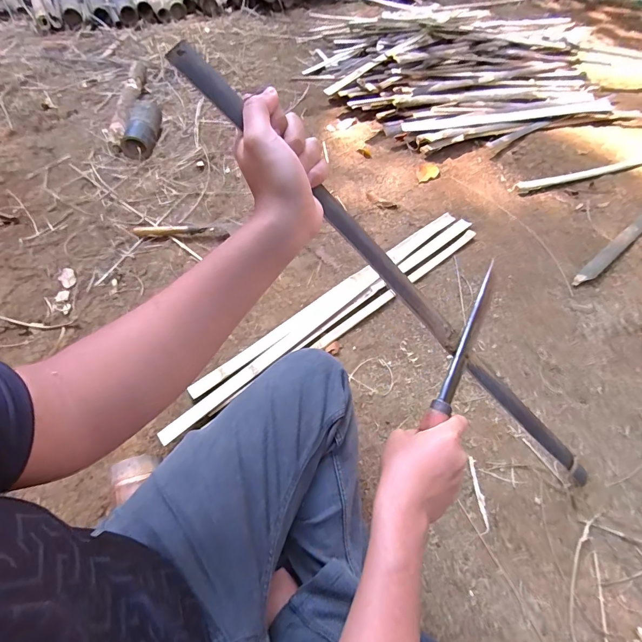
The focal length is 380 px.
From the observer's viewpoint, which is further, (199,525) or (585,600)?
(585,600)

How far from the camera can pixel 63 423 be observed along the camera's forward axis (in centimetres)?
30.2

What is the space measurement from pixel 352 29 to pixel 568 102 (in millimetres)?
1098

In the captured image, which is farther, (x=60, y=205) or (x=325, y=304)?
(x=60, y=205)

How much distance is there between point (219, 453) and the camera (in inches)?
20.53

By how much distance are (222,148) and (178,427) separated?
1038 mm

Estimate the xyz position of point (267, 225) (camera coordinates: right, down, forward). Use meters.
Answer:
(-0.044, -0.078, 0.311)

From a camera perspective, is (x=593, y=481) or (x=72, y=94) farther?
(x=72, y=94)

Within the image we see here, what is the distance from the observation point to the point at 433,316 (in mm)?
456

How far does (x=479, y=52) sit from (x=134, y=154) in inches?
59.53

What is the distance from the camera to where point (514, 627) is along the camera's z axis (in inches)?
24.30

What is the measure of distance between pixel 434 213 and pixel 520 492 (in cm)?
82.1

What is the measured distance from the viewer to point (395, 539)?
340 mm

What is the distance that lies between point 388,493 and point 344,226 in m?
0.264

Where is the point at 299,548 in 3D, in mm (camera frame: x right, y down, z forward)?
(-31, 328, 552)

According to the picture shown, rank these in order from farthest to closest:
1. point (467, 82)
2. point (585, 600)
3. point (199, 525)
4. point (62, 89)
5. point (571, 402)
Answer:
1. point (62, 89)
2. point (467, 82)
3. point (571, 402)
4. point (585, 600)
5. point (199, 525)

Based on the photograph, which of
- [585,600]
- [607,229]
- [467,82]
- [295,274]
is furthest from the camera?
[467,82]

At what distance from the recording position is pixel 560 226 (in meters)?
1.169

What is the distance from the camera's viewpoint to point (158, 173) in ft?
4.322

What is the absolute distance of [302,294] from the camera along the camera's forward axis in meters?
1.007

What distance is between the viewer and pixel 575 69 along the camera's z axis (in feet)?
5.730

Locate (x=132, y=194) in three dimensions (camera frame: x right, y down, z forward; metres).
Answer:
(-0.639, -0.427, 1.294)

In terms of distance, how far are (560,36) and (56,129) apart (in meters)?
2.345
